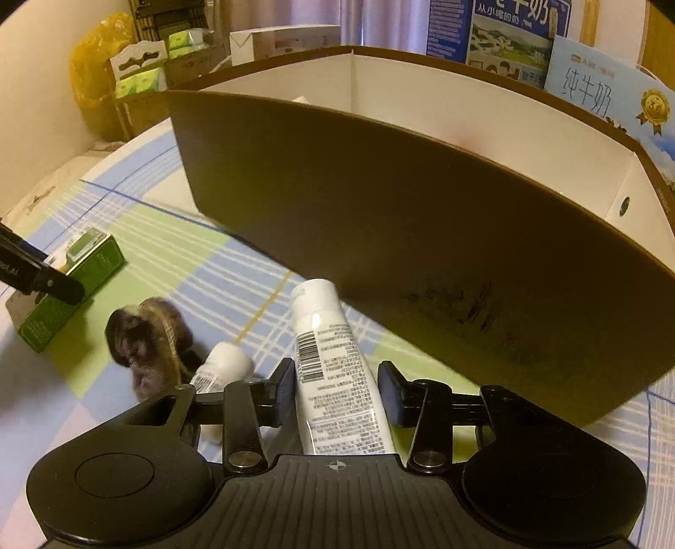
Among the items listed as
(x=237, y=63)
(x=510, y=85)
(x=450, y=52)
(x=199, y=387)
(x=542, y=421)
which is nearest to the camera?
(x=542, y=421)

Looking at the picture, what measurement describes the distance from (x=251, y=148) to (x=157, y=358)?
0.119 meters

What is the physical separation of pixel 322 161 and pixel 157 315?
0.110 metres

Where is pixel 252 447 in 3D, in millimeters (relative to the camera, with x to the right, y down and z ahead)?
(-19, 34, 62)

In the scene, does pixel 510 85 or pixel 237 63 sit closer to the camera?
pixel 510 85

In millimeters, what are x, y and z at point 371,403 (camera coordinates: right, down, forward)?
(14, 45, 123)

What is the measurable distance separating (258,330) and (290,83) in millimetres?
248

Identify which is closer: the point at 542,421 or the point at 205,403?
the point at 542,421

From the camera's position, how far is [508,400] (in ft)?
0.252

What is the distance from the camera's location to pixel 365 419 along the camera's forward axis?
0.390 ft

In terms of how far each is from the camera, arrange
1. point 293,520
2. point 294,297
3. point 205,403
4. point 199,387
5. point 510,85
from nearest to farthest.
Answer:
1. point 293,520
2. point 205,403
3. point 199,387
4. point 294,297
5. point 510,85

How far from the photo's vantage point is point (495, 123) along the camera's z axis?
0.865 feet

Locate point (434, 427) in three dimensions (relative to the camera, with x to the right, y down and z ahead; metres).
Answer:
(0.024, 0.033, 0.070)

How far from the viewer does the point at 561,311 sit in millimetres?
98

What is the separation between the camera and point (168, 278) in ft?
0.707

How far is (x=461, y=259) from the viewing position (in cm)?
11.8

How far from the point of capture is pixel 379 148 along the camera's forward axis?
0.355 feet

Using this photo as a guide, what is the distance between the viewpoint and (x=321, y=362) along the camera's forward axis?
0.437ft

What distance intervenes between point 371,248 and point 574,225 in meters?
0.093

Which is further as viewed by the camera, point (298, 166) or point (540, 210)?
point (298, 166)

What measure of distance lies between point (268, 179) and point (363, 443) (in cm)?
14.1

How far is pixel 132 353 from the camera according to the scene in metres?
0.127

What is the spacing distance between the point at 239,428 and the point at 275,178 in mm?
131
